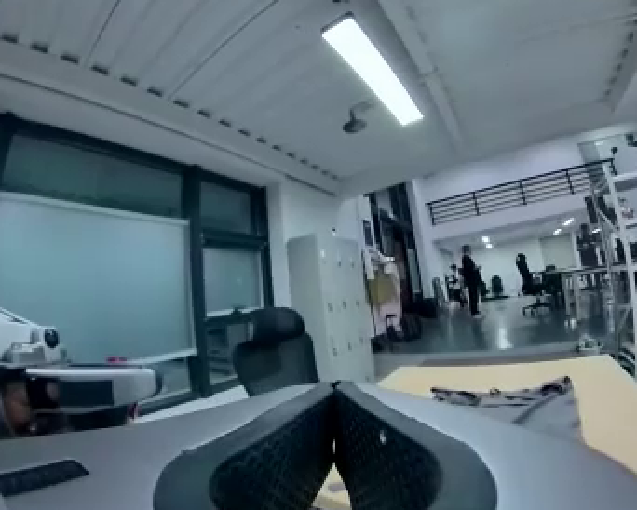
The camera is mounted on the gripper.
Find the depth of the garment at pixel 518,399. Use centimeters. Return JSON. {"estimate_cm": 69}
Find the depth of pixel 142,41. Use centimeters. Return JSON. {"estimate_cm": 144}
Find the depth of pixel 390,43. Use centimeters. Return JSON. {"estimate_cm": 170}
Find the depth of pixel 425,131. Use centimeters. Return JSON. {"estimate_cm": 289}
